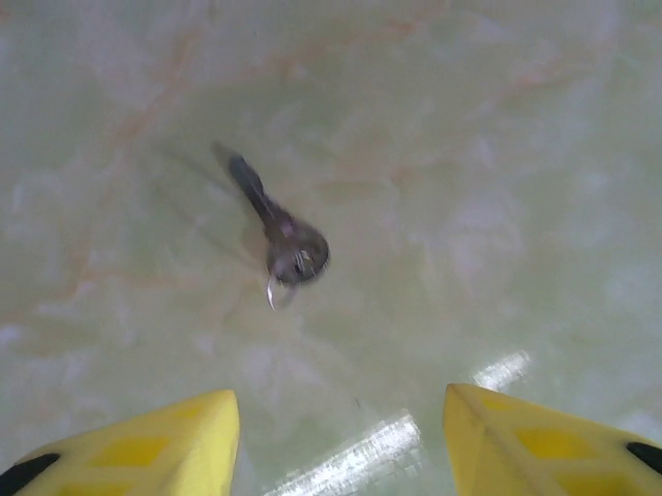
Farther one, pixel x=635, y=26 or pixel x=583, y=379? Pixel x=583, y=379.
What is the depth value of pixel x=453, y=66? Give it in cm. Approx. 11.5 centimeters.
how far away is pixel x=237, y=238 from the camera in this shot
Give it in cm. Approx. 12.6 centimeters.
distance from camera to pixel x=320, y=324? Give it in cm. Approx. 13.2 centimeters.
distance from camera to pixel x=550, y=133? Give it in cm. Approx. 11.9 centimeters.
